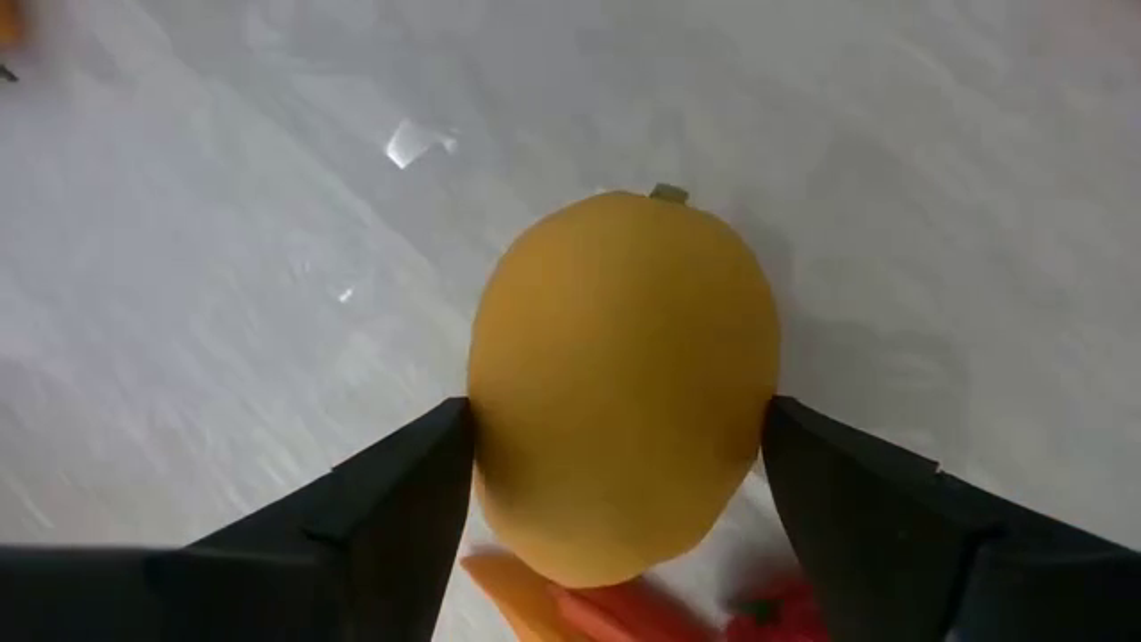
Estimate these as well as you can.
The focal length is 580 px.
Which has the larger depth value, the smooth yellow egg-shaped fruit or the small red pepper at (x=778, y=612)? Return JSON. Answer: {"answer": "small red pepper"}
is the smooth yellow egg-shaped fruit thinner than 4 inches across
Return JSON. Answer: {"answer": true}
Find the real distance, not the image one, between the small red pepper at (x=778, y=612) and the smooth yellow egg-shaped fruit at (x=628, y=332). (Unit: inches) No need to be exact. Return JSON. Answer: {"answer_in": 3}
